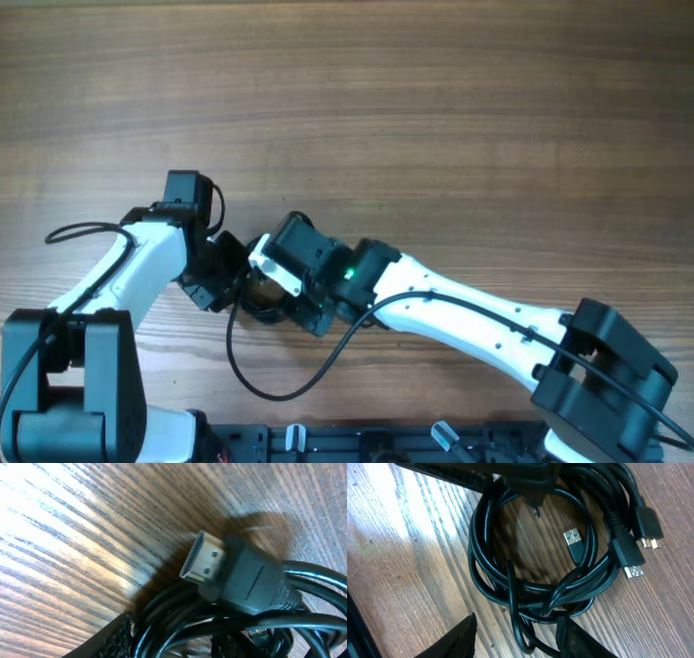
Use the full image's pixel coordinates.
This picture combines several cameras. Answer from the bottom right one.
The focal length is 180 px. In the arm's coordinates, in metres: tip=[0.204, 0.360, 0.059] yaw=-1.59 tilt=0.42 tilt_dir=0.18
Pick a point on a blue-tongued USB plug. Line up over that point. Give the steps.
Blue-tongued USB plug: pixel (574, 538)
Spot straight below the gripper: (523, 602)
Gap right in the picture ~ 0.044 m
Gap up in the picture ~ 0.052 m
Picture right, in the arm's axes = (cos(yaw), sin(yaw)) = (cos(-1.59), sin(-1.59)) = (-0.019, -1.000)
Picture up, in the arm's axes = (-sin(yaw), cos(yaw)) = (1.000, -0.019)
Move = gap right * picture right + gap up * picture up = 0.044 * (-0.019, -1.000) + 0.052 * (1.000, -0.019) = (0.051, -0.045) m
Goal = tip + move = (0.204, 0.360) + (0.051, -0.045) = (0.255, 0.315) m
Distance to move = sqrt(0.051**2 + (-0.045)**2) = 0.068 m
Lined up already (within 0.02 m)? 0.068 >= 0.02, so no
